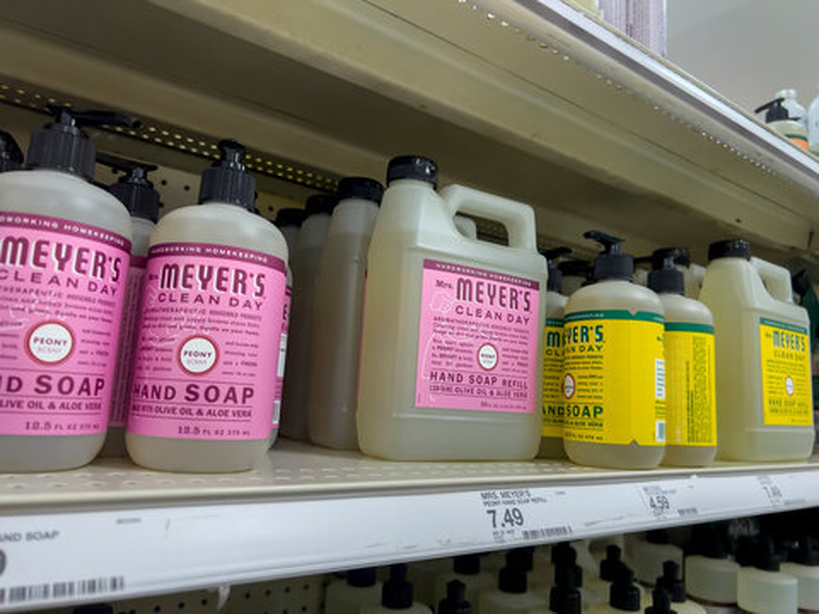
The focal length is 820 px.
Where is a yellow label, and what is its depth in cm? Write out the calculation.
Pixel: (615, 377)
Edges: (609, 311), (620, 444)
Span in pixels = sqrt((620 - 609)**2 + (444 - 311)**2) = 133 px
Actual span ~ 9.9 cm
Distance = focal length * actual span / span in pixels = 820 * 9.9 / 133 = 61.0 cm
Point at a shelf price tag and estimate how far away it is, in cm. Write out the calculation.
Pixel: (519, 515)
Edges: (482, 503), (572, 532)
Span in pixels = sqrt((572 - 482)**2 + (532 - 503)**2) = 95 px
Actual span ~ 5.8 cm
Distance = focal length * actual span / span in pixels = 820 * 5.8 / 95 = 50.1 cm
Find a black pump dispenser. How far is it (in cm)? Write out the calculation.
Pixel: (72, 140)
Edges: (26, 164), (125, 113)
Span in pixels = sqrt((125 - 26)**2 + (164 - 113)**2) = 111 px
Actual span ~ 6.1 cm
Distance = focal length * actual span / span in pixels = 820 * 6.1 / 111 = 45.1 cm
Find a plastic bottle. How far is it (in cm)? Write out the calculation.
Pixel: (214, 331)
Edges: (190, 471), (231, 140)
Span in pixels = sqrt((231 - 190)**2 + (471 - 140)**2) = 334 px
Actual span ~ 19.0 cm
Distance = focal length * actual span / span in pixels = 820 * 19.0 / 334 = 46.6 cm
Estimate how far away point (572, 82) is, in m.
0.65
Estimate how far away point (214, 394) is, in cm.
46.0
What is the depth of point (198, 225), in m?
0.48
